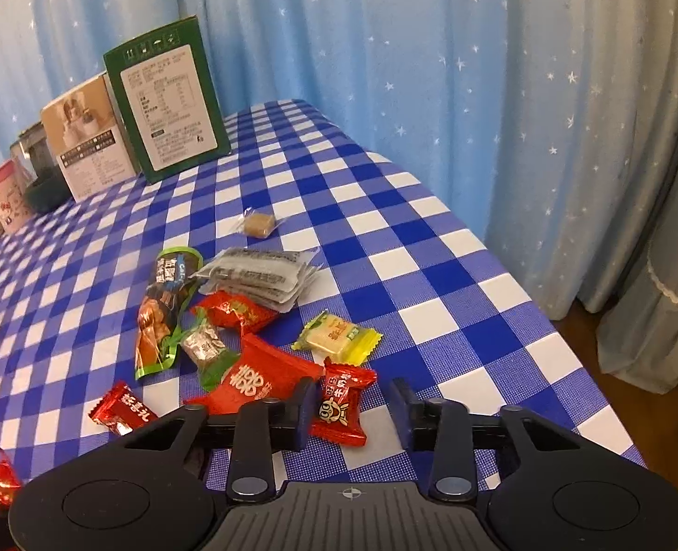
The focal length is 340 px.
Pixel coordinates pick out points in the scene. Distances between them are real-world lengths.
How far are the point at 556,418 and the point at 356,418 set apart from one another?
104 mm

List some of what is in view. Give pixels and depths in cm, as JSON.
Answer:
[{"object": "wrapped brown sweet", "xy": [259, 225], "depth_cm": 29.0}, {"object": "curtain", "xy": [492, 120], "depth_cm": 75.6}, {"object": "small red cartoon candy", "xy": [341, 402], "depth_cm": 15.5}, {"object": "yellow-wrapped square", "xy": [336, 336], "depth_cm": 19.0}, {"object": "large red packet", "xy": [268, 376], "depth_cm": 16.1}]

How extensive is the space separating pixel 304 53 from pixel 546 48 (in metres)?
0.54

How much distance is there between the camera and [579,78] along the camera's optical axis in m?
0.57

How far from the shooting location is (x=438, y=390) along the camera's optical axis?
0.554ft

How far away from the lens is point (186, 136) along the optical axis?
409mm

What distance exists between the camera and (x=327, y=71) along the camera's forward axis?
663mm

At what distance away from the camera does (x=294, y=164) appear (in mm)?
379

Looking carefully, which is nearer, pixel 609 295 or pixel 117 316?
pixel 117 316

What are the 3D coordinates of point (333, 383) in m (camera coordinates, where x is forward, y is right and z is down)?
(0.160, -0.003, 0.051)

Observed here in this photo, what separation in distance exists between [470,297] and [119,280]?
29.5cm

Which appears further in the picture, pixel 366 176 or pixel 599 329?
pixel 599 329

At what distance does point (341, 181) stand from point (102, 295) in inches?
10.09

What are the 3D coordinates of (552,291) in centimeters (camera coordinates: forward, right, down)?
(99.8, 70.5, 4.1)

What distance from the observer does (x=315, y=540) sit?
0.04 meters

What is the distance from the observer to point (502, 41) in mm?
604

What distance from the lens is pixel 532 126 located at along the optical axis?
69.6 centimetres

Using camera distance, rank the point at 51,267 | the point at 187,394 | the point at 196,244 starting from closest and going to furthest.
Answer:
the point at 187,394
the point at 196,244
the point at 51,267
